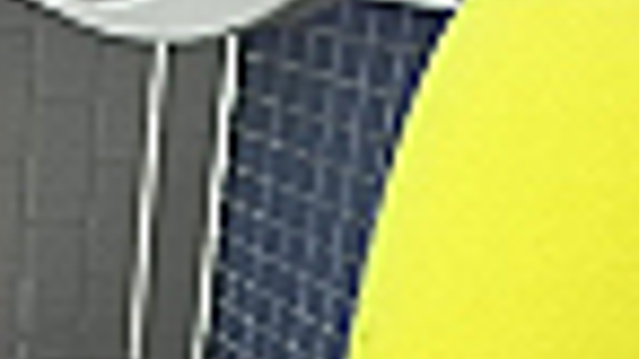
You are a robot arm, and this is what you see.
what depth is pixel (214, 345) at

116.7cm.

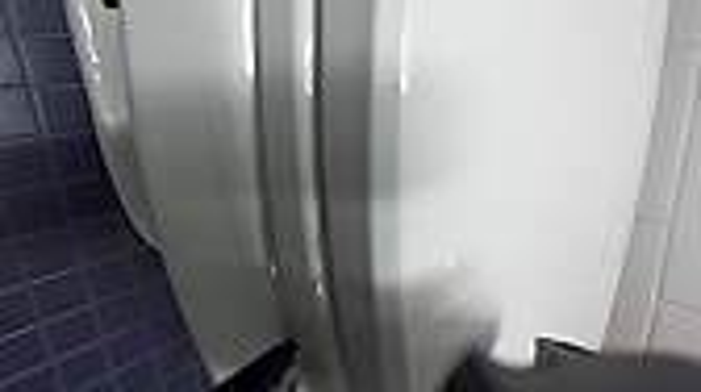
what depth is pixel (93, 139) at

44.6cm.

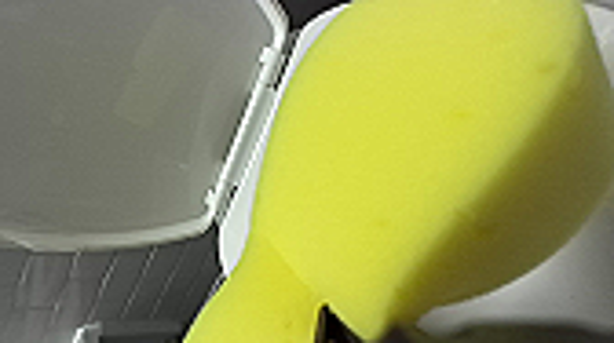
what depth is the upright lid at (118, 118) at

34.5cm.

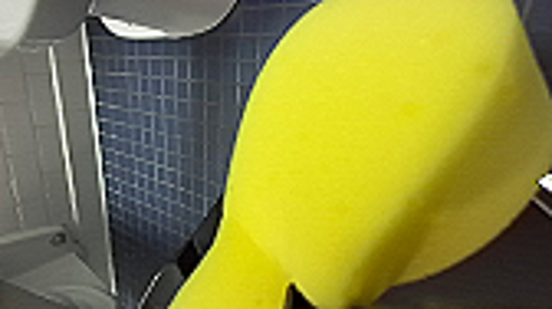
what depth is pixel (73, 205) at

101.1cm.

